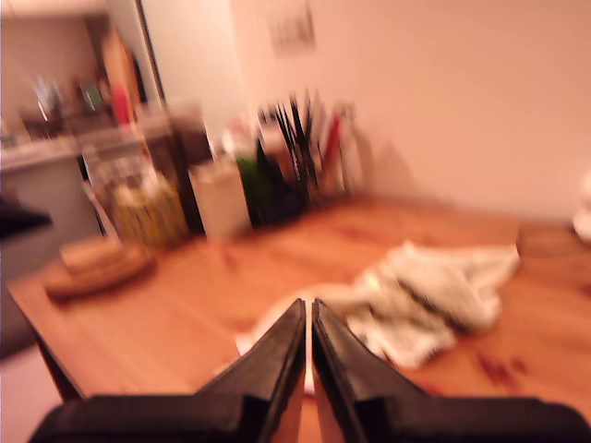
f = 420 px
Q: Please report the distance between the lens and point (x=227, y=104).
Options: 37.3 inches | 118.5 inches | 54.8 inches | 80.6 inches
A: 80.6 inches
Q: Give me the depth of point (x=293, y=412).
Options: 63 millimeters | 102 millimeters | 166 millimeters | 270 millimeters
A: 102 millimeters
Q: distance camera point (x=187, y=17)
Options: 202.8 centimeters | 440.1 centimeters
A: 202.8 centimeters
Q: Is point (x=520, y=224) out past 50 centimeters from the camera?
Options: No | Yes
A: Yes
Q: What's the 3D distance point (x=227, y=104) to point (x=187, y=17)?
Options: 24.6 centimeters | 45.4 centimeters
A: 45.4 centimeters
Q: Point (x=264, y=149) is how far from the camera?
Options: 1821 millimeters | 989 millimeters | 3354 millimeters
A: 989 millimeters
